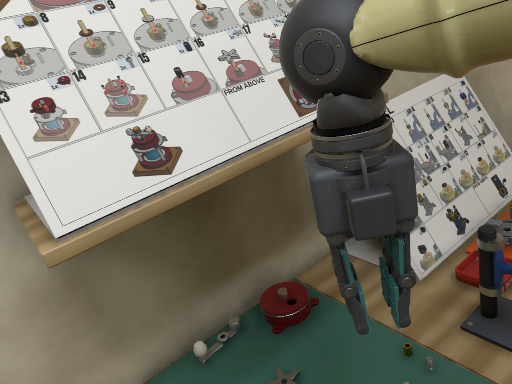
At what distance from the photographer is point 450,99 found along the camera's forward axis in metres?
0.871

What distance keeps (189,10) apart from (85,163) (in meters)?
0.215

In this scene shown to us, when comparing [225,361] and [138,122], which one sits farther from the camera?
[225,361]

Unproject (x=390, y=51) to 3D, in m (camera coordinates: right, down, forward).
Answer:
(0.083, -0.087, 0.253)

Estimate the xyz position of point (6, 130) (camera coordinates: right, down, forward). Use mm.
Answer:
(-211, -52, 345)

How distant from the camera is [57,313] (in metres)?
0.545

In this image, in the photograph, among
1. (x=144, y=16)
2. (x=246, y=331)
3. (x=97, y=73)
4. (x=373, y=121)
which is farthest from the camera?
(x=246, y=331)

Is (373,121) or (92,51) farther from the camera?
(92,51)

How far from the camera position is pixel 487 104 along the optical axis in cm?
94.1

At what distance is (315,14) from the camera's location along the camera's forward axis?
0.266 meters

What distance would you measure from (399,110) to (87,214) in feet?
2.105

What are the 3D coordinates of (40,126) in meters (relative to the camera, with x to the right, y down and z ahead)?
(-0.188, -0.057, 0.357)

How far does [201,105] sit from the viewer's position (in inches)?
16.81

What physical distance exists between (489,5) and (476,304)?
530mm

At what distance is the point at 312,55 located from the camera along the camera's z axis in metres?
0.271

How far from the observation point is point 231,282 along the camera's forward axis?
27.95 inches

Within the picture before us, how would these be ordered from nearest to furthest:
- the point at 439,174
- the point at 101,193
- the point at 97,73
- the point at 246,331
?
the point at 101,193 → the point at 97,73 → the point at 246,331 → the point at 439,174

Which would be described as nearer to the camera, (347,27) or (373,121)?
(347,27)

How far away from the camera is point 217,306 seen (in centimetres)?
70.1

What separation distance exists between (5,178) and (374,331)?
0.541 m

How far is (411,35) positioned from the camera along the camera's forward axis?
0.243 meters

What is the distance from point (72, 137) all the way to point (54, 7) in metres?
0.136

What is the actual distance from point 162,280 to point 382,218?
42.1 centimetres
